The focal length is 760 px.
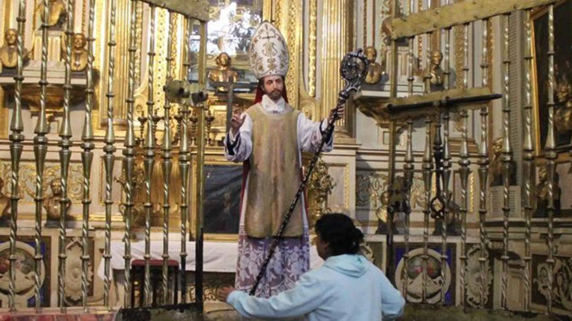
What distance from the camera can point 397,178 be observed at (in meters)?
5.73

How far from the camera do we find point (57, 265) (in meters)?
8.10

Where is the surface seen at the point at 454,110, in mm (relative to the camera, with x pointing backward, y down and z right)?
(-5371, -350, 1185)

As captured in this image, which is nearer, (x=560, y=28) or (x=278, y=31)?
(x=278, y=31)

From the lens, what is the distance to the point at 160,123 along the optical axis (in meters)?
9.45

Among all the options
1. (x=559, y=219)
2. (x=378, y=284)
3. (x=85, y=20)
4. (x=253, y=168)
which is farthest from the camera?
(x=85, y=20)

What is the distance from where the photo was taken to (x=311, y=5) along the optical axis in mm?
9789

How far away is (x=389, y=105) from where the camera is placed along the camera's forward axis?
5691 mm

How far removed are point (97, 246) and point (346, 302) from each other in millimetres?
5687

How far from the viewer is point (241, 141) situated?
480cm

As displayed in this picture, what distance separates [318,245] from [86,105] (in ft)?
6.29

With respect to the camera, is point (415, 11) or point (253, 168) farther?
point (415, 11)

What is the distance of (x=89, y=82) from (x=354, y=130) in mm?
5645

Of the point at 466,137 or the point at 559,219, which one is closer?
the point at 466,137

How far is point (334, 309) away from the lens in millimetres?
2973

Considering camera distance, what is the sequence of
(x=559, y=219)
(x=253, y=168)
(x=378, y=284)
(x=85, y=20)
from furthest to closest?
1. (x=85, y=20)
2. (x=559, y=219)
3. (x=253, y=168)
4. (x=378, y=284)

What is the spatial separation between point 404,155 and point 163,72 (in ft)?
10.4

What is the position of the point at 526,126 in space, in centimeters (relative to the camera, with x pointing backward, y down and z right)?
(-484, -21, 152)

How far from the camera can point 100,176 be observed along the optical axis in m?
9.00

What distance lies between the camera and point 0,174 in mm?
8820

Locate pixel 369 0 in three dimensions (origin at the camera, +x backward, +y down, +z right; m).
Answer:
(-9.94, -2.09, 1.09)

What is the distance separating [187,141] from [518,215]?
549cm

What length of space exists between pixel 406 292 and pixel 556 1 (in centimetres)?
224
